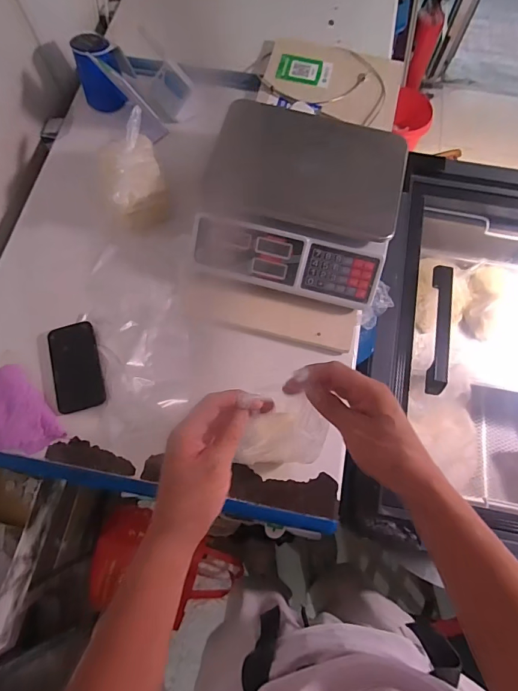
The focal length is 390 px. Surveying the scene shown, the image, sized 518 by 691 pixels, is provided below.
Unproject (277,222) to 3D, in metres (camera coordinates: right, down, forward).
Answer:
(0.032, -0.208, 0.656)

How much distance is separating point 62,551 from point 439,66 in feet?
9.291

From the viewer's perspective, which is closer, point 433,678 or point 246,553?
point 433,678

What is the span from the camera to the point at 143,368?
0.657 meters

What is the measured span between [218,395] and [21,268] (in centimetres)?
56.0

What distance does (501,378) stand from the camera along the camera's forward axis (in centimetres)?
137.6

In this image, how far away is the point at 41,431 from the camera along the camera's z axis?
61.5 cm

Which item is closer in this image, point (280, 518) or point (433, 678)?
point (433, 678)

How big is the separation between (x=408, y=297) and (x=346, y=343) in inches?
8.35

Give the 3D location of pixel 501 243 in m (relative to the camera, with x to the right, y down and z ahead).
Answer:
(0.643, -0.270, 1.026)

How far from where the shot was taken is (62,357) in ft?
2.167

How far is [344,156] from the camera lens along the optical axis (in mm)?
685

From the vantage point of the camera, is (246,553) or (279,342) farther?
(246,553)

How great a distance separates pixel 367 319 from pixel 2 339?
0.652 m

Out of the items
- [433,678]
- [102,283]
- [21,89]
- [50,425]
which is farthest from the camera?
[21,89]

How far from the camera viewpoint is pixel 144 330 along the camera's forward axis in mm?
674

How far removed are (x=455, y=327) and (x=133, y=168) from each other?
83.9cm

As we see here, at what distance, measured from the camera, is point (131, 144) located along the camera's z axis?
27.35 inches

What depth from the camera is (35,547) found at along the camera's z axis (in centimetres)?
78.2

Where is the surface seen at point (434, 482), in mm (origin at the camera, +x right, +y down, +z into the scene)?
(156, 122, 343)

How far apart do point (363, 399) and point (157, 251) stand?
0.528 meters

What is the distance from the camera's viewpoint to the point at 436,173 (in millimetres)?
956

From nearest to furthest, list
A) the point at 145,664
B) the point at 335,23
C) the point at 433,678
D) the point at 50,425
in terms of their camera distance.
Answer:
the point at 145,664
the point at 433,678
the point at 50,425
the point at 335,23
